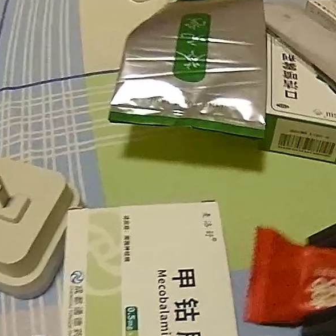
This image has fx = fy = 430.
(1) Tell me if the white plug adapter near (3, 231) is farther away than the silver-green foil pouch near (191, 66).
Solution: no
(2) Tell me if the white Mecobalamin tablet box near (157, 329) is farther away than the green-edged medicine box near (311, 106).
Solution: no
(3) Tell me if the spot at pixel (60, 90) is farther away than the spot at pixel (131, 200).
Solution: yes
(4) Tell me if the spot at pixel (256, 87) is farther away than the spot at pixel (20, 96).
Solution: no
(5) Tell me if the spot at pixel (127, 273) is farther away than the spot at pixel (234, 173).
Solution: no
(6) What depth would a depth sensor at the camera report for the spot at pixel (37, 20) (m)? Just the number.
Solution: 0.352
